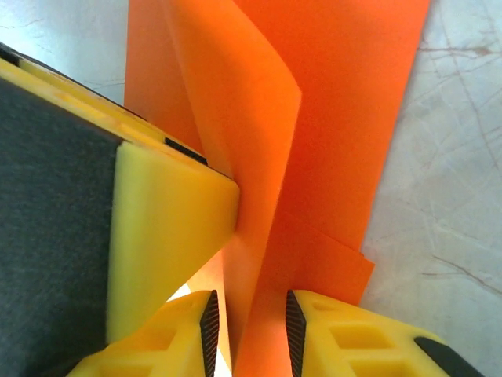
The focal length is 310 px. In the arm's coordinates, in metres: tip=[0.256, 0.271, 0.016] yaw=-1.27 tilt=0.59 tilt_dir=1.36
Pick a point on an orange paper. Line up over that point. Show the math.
Orange paper: pixel (198, 54)
Spot straight below the gripper: (252, 306)
Gap right in the image ≈ -0.013 m
Gap up in the image ≈ 0.072 m
Image right, in the arm's axes = (cos(yaw), sin(yaw)) = (cos(-1.27), sin(-1.27)) = (0.296, -0.955)
Image up, in the arm's axes = (-sin(yaw), cos(yaw)) = (0.955, 0.296)
Move = gap right × image right + gap up × image up = -0.013 × (0.296, -0.955) + 0.072 × (0.955, 0.296) = (0.065, 0.034) m
Target = tip + move = (0.256, 0.271) + (0.065, 0.034) = (0.321, 0.305) m
Distance to move = √(0.065² + 0.034²) = 0.073 m
Lined up before the move (within 0.02 m)? 0.073 ≥ 0.02, so no
